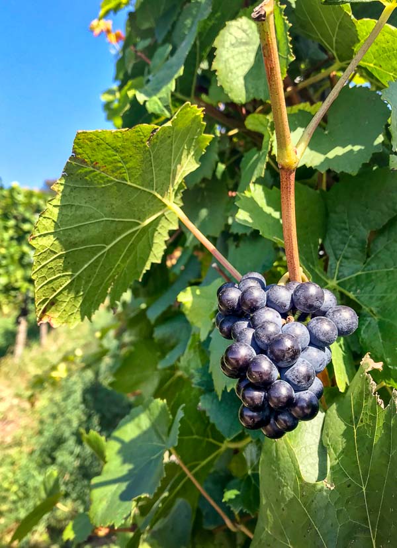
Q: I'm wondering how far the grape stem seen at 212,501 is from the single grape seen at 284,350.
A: 194 millimetres
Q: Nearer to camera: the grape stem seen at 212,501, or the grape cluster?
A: the grape cluster
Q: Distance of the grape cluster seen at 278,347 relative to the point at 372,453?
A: 71 millimetres
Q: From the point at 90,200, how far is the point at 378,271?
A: 167 millimetres
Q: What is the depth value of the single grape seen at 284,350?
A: 239 millimetres
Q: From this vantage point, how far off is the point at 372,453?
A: 259 millimetres
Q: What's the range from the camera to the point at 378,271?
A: 327 millimetres
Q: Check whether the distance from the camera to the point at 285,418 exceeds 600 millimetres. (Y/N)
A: N
